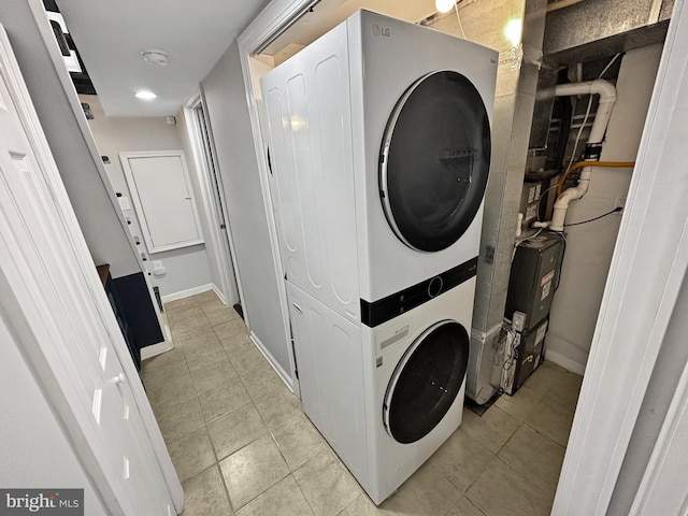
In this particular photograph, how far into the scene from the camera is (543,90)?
1472 mm

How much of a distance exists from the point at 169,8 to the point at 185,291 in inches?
126

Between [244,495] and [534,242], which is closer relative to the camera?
[244,495]

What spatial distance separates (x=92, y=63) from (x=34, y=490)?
1.97 m

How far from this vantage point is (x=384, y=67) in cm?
78

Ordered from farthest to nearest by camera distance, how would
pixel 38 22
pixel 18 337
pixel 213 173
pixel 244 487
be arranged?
pixel 213 173, pixel 244 487, pixel 38 22, pixel 18 337

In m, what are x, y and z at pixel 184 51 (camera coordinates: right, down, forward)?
(-0.86, -1.12, 1.52)

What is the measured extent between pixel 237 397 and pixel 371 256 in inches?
68.3

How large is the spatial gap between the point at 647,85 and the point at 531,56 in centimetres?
78

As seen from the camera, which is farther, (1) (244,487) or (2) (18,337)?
(1) (244,487)

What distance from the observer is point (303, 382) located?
1.68m

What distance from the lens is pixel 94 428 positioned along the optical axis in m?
0.64

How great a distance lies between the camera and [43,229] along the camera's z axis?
773 mm

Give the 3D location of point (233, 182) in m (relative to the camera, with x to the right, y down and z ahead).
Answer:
(-0.81, -0.56, 2.06)

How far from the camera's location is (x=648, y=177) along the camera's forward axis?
1.38 ft

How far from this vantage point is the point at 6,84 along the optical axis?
96cm

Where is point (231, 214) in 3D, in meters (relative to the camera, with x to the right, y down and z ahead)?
(-0.93, -0.36, 2.32)

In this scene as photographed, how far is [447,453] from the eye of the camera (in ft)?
5.01

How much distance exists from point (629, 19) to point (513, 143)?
2.15 ft

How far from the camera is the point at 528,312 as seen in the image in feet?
5.58

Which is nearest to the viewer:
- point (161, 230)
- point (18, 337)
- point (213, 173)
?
point (18, 337)

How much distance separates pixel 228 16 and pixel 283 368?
2.10 meters

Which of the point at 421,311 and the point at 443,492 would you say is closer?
the point at 421,311
